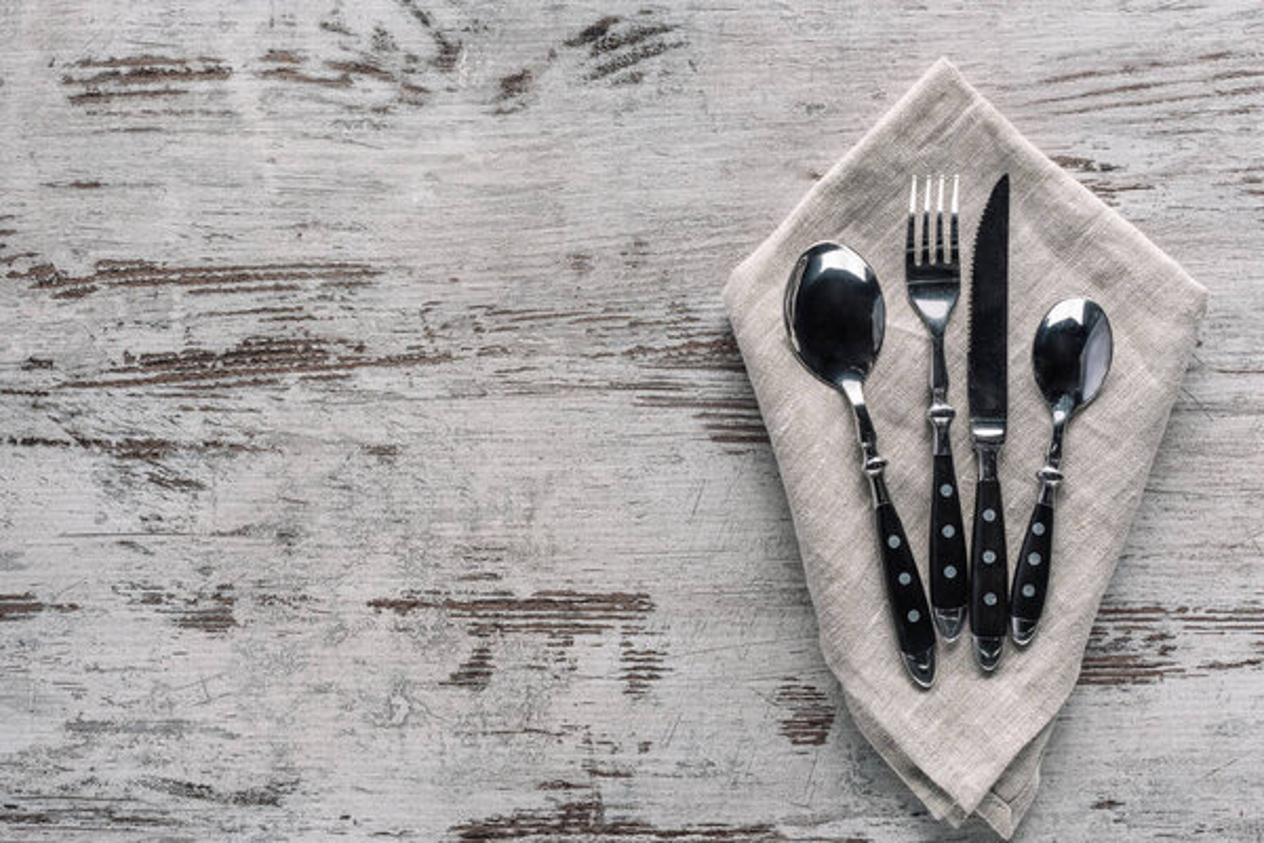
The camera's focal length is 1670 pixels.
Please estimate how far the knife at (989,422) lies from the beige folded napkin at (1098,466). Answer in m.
around 0.05 m

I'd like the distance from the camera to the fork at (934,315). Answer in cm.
around 76 cm

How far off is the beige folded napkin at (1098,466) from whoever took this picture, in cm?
around 76 cm

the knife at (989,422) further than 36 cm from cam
yes

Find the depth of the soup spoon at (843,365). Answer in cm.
around 77 cm

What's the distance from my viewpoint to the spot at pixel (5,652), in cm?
around 81 cm

